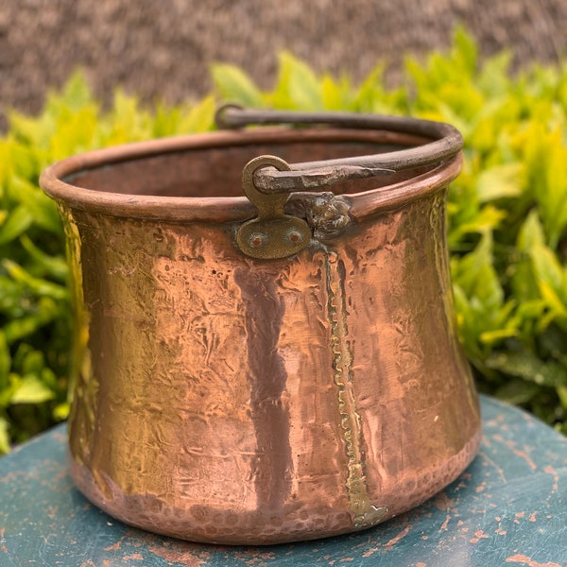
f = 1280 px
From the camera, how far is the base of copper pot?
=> 79.5 centimetres.
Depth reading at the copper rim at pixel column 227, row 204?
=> 75.1 centimetres.
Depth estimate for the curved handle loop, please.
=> 76.1 centimetres.
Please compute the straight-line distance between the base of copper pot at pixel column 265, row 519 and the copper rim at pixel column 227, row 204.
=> 19.9 centimetres.
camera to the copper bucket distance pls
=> 77.9 centimetres.
